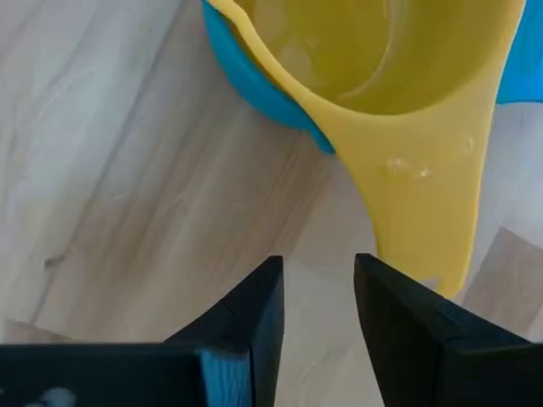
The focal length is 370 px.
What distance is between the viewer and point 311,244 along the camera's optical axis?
0.505 feet

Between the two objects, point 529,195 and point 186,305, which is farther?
point 529,195

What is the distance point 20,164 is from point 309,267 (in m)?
0.113

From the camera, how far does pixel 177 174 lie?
0.138 meters

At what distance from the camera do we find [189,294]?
0.478ft

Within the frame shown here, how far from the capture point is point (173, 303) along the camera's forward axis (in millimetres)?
145

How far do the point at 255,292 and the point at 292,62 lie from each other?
0.282ft

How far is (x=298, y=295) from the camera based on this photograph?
156 mm

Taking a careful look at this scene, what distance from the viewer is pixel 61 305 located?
136 millimetres

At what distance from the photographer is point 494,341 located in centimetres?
5.6

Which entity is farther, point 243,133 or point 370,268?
point 243,133

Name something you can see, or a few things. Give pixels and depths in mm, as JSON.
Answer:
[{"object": "yellow cup", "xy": [373, 57], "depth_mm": 131}]

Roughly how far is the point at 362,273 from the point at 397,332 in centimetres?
2.3

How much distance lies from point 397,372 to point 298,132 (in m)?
0.096

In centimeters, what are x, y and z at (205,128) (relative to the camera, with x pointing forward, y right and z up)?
(13.7, -2.4, 2.8)

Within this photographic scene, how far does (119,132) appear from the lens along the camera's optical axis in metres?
0.132

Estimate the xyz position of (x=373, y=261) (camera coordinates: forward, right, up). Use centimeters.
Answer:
(9.8, 2.8, -1.6)

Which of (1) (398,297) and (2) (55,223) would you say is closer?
(1) (398,297)
